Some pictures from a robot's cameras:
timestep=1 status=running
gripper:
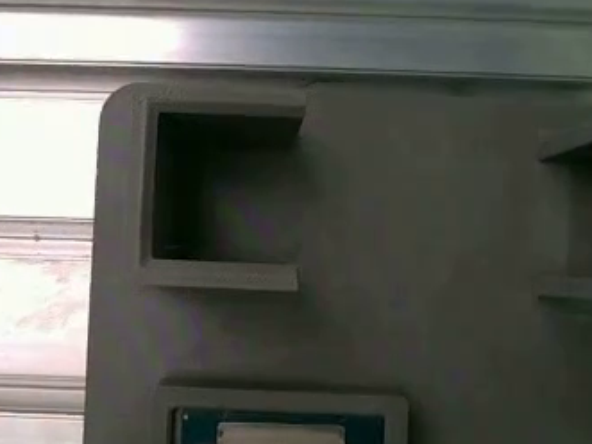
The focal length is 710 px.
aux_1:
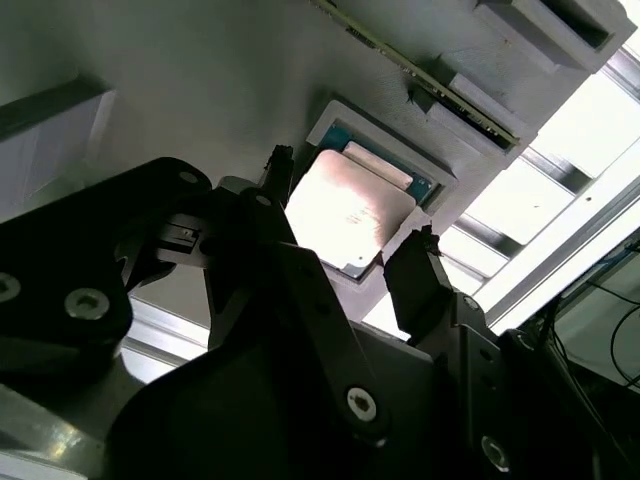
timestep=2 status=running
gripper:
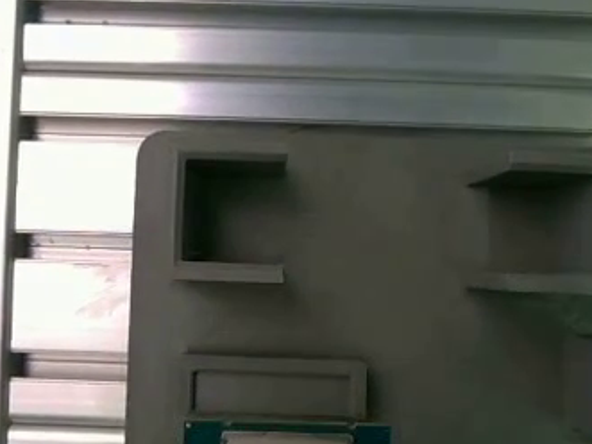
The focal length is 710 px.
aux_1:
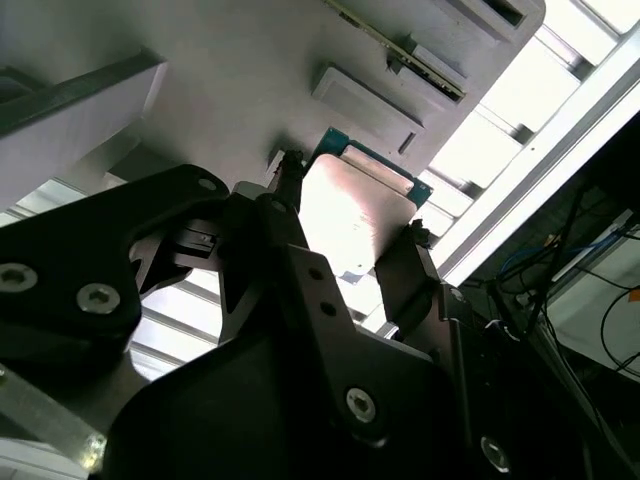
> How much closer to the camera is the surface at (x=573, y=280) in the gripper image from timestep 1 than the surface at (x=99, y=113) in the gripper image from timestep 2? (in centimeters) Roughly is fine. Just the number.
8
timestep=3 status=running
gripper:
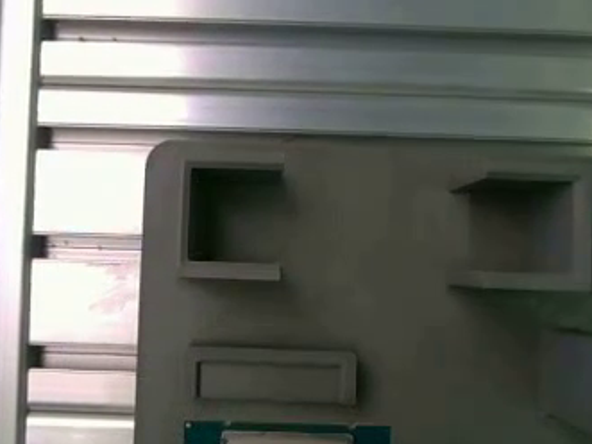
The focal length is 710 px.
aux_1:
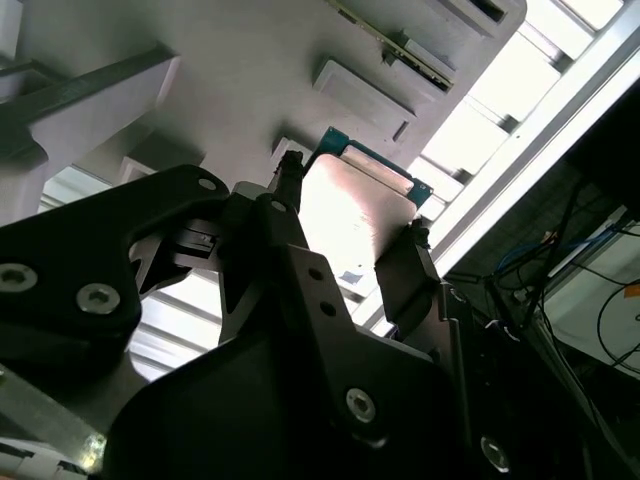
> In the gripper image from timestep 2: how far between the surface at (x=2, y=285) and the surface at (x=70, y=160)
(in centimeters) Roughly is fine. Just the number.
5
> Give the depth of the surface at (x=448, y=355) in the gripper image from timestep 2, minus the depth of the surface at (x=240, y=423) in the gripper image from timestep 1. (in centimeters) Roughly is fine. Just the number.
8
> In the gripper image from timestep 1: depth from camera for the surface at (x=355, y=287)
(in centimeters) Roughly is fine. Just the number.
17
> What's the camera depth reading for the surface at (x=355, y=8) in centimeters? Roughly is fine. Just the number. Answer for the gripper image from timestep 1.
18
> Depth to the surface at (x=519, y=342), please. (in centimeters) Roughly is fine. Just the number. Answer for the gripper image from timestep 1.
18
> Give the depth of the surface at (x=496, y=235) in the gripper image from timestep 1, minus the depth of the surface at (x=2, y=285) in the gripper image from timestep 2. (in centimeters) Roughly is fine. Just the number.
-5
